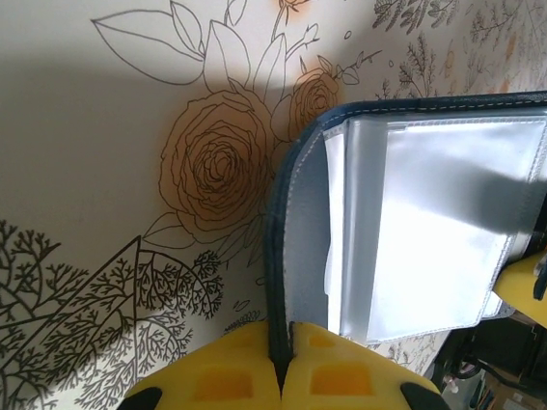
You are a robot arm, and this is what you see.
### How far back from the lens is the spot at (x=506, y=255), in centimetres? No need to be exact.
It's about 15 centimetres away.

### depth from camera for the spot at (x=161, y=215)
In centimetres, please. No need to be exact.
9 centimetres, roughly.

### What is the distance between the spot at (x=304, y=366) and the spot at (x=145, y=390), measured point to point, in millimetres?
Approximately 28 millimetres.

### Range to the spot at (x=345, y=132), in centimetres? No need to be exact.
It's roughly 11 centimetres from the lens.

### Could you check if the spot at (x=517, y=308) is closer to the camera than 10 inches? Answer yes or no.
Yes

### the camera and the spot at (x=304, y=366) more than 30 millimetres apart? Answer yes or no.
Yes

